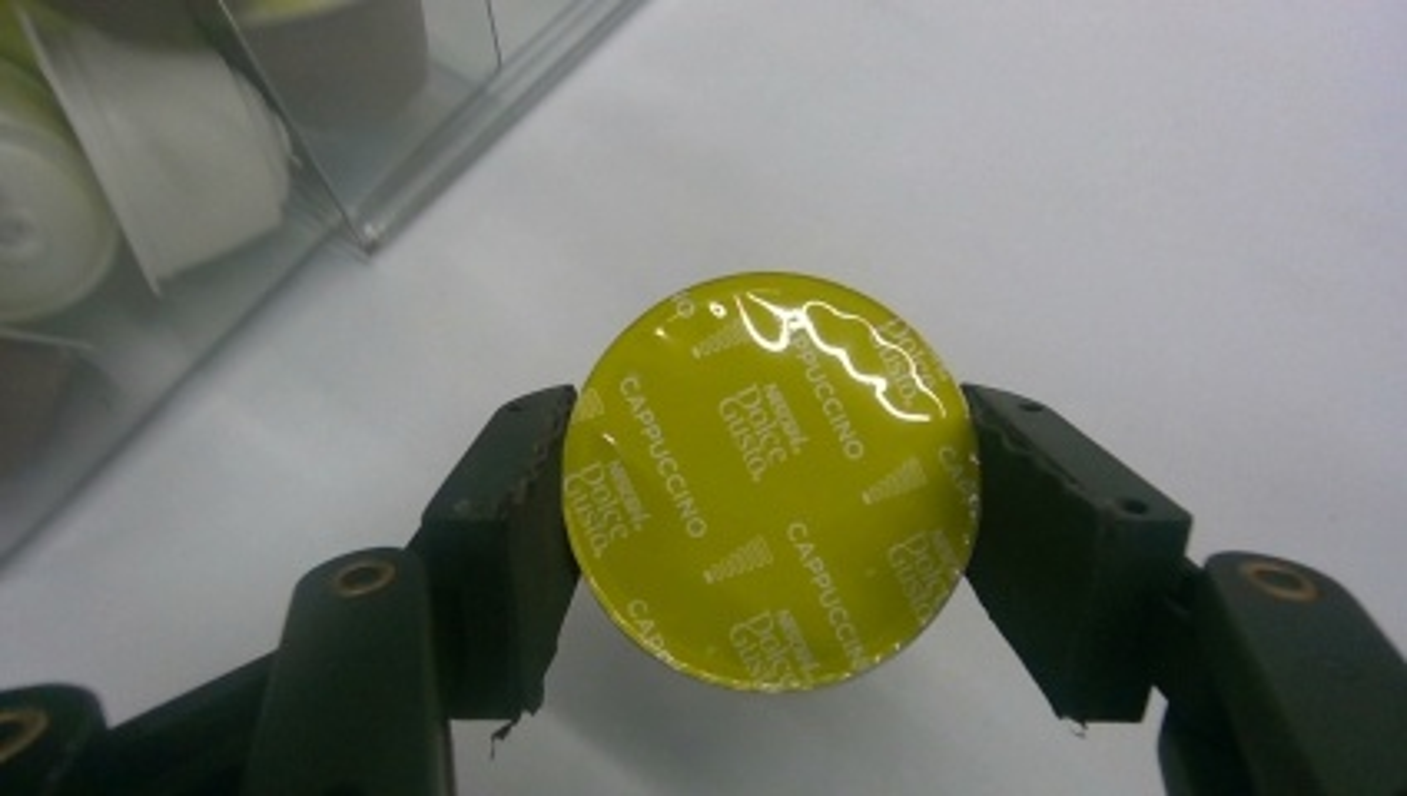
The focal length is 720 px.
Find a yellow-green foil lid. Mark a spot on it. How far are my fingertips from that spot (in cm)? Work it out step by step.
Where the fingertips would meet: pixel (759, 439), depth: about 11.2 cm
Yellow-green foil lid: pixel (768, 465), depth: about 8.7 cm
Forward = object depth - fingertip depth = 8.7 - 11.2 = -2.5 cm
Right of the fingertips: about -0.1 cm
Down from the fingertips: about 0.2 cm
Distance = sqrt(forward^2 + right^2 + down^2) = sqrt((-2.5)^2 + (-0.1)^2 + 0.2^2) = 2.5 cm
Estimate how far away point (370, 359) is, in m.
0.17
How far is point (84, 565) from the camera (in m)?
0.14
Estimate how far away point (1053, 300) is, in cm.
18.8
